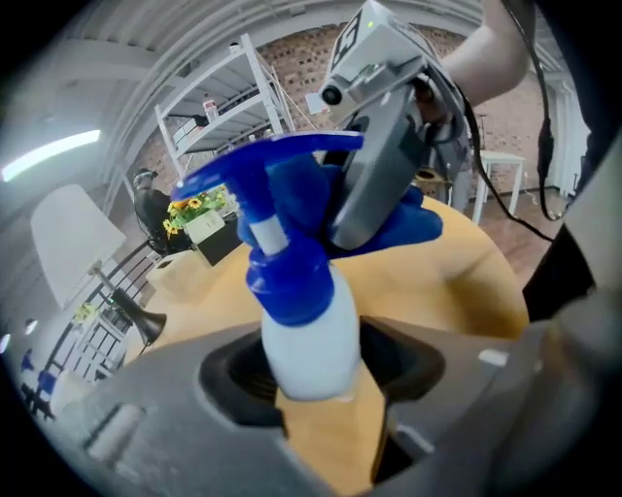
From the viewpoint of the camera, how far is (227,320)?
0.202m

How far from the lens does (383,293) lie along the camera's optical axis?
0.173 metres

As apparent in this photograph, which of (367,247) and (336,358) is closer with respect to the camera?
(336,358)

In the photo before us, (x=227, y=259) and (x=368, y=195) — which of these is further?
(x=227, y=259)

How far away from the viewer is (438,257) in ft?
0.605

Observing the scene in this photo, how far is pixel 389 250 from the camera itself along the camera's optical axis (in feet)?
0.761

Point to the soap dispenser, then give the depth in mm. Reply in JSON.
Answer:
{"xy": [309, 349], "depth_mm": 58}

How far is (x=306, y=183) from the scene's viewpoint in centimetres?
6.9

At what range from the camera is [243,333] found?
62 millimetres

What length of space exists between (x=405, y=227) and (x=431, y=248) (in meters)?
0.165

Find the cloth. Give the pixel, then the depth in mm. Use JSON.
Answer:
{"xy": [403, 225], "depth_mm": 93}

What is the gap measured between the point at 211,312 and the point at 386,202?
31.8 cm

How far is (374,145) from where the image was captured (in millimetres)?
69

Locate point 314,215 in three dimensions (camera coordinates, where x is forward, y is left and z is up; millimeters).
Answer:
(76, 2, 16)

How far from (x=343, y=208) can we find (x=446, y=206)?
381 mm

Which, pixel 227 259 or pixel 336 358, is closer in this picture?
pixel 336 358

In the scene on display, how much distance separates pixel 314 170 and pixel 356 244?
4.7 cm

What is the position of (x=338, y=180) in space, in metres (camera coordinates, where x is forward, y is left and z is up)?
(0.086, -0.013, 0.042)

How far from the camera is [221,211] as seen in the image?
17.86 inches
